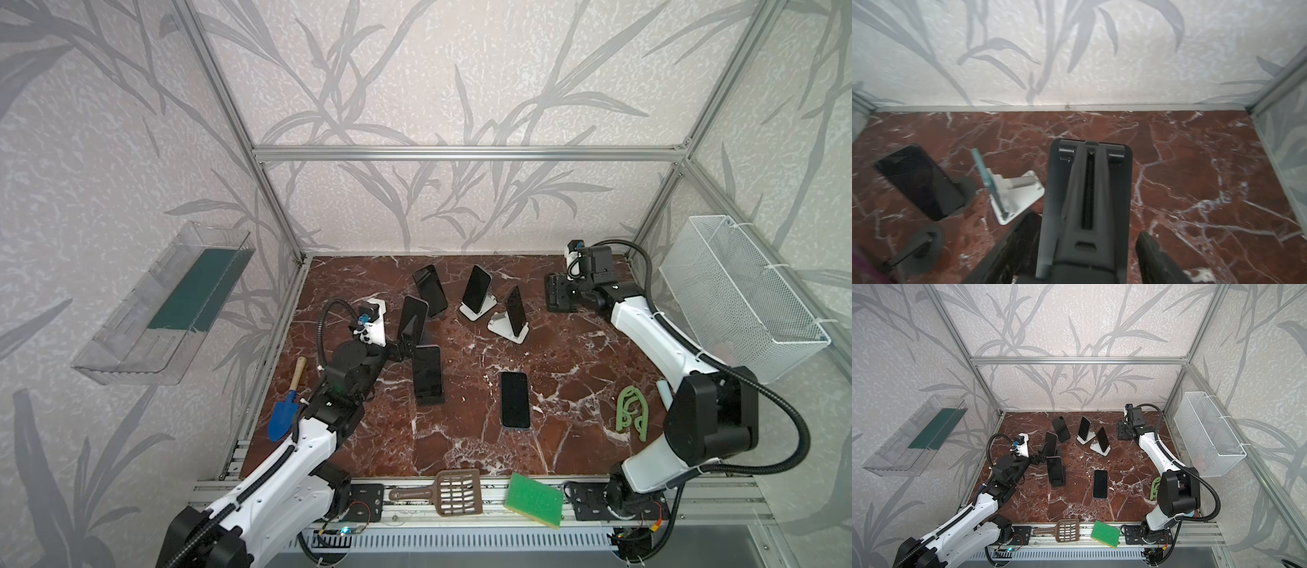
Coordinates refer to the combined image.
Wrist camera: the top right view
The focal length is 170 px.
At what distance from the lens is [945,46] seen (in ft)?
1.253

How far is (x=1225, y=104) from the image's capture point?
1.462ft

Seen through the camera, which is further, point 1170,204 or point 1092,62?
point 1092,62

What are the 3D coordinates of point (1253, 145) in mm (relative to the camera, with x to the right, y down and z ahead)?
(387, 8, 384)

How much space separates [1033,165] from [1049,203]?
281 mm

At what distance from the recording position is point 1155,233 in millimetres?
322

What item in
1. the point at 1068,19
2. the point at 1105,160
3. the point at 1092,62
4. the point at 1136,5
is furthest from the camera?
the point at 1092,62

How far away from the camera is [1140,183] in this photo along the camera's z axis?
0.367 meters

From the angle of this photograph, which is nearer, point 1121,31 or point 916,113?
point 1121,31

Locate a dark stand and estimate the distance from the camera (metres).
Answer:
(921, 248), 0.337 metres

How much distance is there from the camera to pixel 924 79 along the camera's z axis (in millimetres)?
465

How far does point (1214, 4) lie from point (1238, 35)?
0.086 metres

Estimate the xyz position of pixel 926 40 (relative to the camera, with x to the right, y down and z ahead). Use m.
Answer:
(-0.347, -0.214, 0.372)

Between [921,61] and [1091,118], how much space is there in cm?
45.6

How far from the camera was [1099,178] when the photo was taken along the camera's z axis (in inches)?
3.91

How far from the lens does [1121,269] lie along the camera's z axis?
0.395ft

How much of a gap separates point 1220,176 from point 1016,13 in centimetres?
51.3

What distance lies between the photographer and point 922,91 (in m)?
0.509
